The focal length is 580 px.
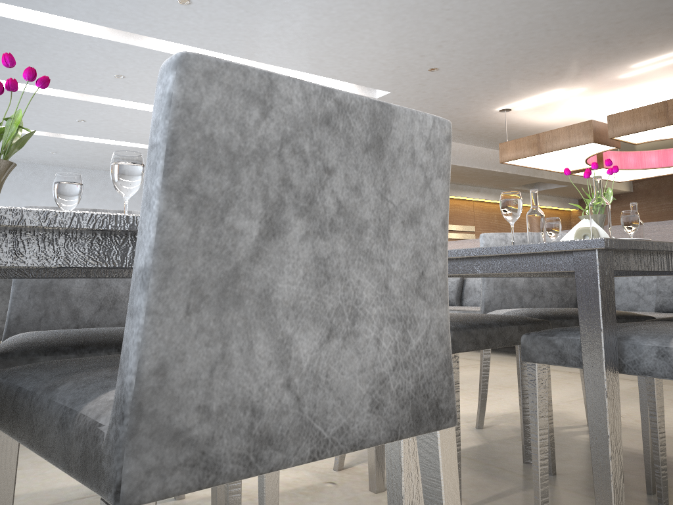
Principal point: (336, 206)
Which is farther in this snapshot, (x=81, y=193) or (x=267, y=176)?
(x=81, y=193)

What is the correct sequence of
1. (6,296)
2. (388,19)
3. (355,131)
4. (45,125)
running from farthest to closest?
(45,125), (388,19), (6,296), (355,131)

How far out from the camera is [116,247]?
2.20 feet

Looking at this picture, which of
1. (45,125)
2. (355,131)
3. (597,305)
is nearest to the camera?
(355,131)

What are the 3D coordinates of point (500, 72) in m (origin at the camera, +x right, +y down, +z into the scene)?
(1.52, -1.25, 5.39)

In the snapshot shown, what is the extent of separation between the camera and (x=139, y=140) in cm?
774

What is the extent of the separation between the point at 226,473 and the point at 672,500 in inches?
57.4

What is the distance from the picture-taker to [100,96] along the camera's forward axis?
5947 mm

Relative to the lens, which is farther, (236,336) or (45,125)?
(45,125)

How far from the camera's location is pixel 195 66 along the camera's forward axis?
1.66 ft

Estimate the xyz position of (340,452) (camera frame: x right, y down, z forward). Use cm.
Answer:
(0, 25, 60)

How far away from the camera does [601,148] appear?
5891 millimetres

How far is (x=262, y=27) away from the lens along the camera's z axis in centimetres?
441

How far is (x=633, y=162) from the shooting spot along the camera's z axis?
6994mm

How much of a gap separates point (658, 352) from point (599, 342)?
0.11m

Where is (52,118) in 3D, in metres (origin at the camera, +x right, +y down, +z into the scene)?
(-3.28, -1.02, 6.71)

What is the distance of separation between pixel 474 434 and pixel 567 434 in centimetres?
34

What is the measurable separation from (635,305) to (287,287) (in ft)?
14.4

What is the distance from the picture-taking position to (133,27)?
14.4 feet

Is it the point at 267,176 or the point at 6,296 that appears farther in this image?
the point at 6,296

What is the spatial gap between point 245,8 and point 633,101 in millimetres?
4459

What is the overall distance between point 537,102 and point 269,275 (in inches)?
248

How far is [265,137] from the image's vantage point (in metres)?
0.55
